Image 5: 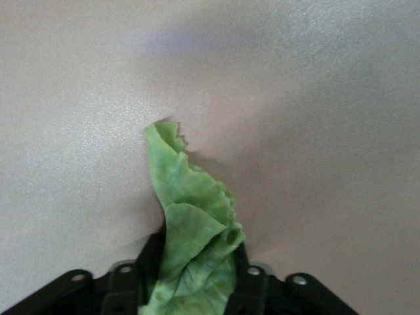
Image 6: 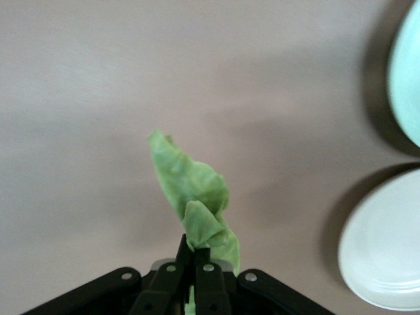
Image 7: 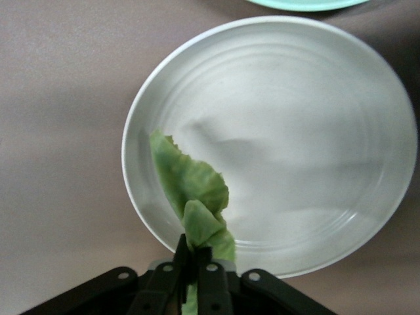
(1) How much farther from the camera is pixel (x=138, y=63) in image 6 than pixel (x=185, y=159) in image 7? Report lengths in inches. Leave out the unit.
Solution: 3.8
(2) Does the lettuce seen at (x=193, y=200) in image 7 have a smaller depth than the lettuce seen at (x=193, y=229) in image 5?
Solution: No.
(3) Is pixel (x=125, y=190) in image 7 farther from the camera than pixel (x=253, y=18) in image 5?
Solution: Yes.
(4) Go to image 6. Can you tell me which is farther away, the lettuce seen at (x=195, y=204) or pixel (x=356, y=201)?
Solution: pixel (x=356, y=201)
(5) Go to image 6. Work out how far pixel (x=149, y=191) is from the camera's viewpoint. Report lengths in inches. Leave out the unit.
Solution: 11.5
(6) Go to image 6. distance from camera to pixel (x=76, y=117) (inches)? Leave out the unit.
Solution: 10.3
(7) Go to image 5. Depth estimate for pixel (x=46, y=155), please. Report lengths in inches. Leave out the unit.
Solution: 5.5
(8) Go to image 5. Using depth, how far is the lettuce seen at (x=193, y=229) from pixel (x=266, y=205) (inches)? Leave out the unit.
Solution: 1.9
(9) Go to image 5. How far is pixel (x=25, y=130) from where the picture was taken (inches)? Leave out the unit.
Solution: 5.4
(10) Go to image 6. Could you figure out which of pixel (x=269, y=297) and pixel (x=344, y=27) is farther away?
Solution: pixel (x=344, y=27)
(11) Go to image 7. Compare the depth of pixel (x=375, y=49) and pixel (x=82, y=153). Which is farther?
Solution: pixel (x=82, y=153)
